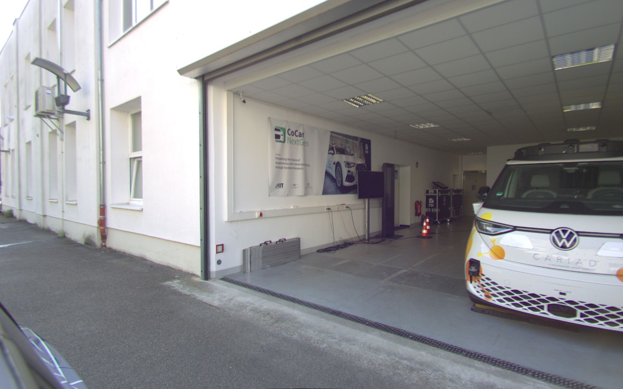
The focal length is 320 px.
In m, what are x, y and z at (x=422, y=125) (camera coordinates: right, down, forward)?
(2.91, -1.65, 8.11)

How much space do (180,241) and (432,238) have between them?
666 cm

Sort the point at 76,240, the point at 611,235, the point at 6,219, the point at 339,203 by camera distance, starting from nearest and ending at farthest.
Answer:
the point at 611,235
the point at 339,203
the point at 76,240
the point at 6,219

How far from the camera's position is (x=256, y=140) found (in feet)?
19.3

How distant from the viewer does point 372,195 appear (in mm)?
8594

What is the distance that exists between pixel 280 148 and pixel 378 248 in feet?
11.8

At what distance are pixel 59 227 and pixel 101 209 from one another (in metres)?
3.90

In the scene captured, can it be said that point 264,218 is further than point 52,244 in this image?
No

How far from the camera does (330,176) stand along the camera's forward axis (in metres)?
7.62

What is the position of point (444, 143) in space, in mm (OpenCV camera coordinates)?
(4725, -1683, 11106)

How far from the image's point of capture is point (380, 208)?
9414 mm

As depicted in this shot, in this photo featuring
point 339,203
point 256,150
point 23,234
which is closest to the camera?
point 256,150

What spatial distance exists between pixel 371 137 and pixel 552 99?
422 centimetres

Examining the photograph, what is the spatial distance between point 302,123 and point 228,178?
2.26 m

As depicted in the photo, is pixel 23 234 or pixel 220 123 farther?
pixel 23 234

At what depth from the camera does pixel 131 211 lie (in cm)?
777

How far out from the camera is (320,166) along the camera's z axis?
23.9 feet

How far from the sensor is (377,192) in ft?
28.6

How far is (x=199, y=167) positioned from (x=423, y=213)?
9331mm

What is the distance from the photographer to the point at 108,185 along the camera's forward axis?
786 centimetres

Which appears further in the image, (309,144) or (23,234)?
(23,234)

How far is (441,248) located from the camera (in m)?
7.82

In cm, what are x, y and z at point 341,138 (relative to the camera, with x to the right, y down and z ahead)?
(85, -132, 794)
